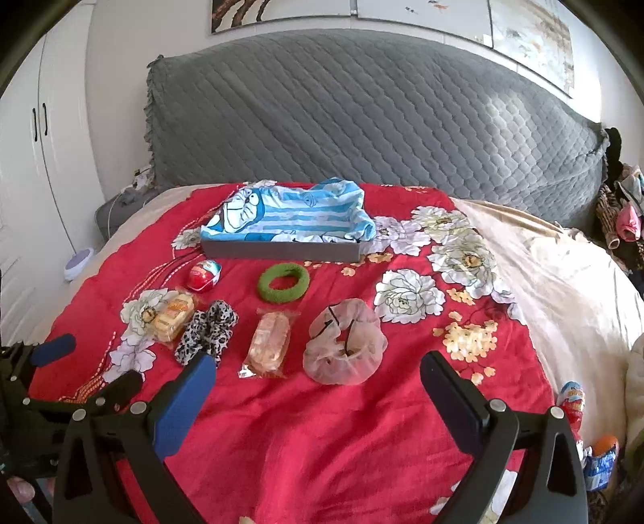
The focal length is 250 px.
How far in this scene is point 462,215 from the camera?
1.629ft

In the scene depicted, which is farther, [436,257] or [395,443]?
[436,257]

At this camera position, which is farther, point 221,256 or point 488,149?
point 488,149

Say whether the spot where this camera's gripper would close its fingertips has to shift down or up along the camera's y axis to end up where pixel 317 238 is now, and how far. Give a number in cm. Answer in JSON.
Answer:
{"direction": "up", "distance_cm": 10.9}

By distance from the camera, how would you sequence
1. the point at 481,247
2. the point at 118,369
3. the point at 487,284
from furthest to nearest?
the point at 481,247 → the point at 487,284 → the point at 118,369

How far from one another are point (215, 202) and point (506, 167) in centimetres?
98.4

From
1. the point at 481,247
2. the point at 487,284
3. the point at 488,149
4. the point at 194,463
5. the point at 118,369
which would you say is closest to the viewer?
the point at 194,463

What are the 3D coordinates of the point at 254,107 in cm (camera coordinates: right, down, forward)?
(-21.5, -57.9, 65.3)

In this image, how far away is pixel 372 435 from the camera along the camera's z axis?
0.200 metres

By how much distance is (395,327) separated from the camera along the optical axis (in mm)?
298

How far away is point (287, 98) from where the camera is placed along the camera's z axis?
635mm

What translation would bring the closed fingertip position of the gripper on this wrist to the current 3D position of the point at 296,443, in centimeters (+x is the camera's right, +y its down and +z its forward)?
(-2.2, 11.6, 6.8)

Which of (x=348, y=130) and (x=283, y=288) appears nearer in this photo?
(x=283, y=288)

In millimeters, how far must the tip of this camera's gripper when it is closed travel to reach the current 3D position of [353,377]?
124

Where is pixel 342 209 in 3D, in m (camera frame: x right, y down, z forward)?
(0.052, -0.165, 0.547)

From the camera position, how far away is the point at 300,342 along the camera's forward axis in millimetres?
292

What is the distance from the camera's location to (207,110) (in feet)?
2.147

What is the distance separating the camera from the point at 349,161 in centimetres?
73.1

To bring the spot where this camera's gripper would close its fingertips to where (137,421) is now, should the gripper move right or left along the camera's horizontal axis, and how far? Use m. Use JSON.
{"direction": "left", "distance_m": 0.060}

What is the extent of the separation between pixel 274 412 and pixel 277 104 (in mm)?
831

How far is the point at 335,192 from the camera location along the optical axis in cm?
54.7

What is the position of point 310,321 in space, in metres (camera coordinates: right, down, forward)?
(-0.011, 0.052, 0.320)

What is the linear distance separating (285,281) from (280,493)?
29.3 cm

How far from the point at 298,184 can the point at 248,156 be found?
237 millimetres

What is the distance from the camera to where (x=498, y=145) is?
60.3 cm

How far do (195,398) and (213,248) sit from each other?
15.58 inches

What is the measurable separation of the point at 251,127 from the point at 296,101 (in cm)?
17.6
